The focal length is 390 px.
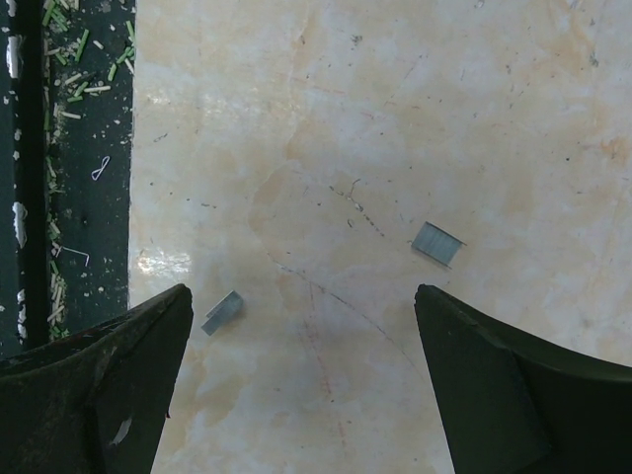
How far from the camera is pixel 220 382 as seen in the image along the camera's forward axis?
17.9 centimetres

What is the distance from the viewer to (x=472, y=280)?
0.587 ft

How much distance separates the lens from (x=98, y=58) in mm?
161

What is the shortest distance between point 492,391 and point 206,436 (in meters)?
0.146

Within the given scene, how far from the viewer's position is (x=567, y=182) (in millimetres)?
172

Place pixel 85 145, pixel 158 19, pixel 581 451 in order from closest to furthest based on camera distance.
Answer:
pixel 581 451 < pixel 158 19 < pixel 85 145

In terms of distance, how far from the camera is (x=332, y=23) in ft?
0.495

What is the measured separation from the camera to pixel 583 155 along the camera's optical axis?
0.170 meters

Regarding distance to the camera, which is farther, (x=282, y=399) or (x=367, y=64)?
(x=282, y=399)

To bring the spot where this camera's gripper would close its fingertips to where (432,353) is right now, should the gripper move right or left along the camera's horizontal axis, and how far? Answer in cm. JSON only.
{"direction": "right", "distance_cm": 4.3}

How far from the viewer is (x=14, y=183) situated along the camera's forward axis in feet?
0.498

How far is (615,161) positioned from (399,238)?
0.104 metres

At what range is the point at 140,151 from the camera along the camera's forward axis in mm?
155

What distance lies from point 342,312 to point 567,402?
11.7cm

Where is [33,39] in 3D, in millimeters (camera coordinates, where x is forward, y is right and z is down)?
(152, -112, -80)

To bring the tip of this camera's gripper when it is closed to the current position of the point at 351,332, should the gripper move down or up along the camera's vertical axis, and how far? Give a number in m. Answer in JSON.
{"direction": "down", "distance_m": 0.022}

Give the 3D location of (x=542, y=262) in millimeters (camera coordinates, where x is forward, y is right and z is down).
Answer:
(180, 106, 10)

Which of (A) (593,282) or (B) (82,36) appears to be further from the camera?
(A) (593,282)

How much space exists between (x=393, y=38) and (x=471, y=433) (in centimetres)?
14.2

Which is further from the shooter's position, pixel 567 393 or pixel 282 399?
pixel 282 399

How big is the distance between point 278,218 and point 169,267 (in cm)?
5.2

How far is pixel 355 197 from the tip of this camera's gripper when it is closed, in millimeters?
47

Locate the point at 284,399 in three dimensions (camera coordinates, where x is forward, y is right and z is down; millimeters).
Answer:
(184, -15, 76)

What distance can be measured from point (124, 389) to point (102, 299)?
0.341 feet

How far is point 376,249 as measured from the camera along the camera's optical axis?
0.172 metres

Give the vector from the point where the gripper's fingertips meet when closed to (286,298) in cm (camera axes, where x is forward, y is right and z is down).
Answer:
(2.4, -0.9, 0.6)

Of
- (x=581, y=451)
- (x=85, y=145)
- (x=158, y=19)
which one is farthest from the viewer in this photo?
(x=85, y=145)
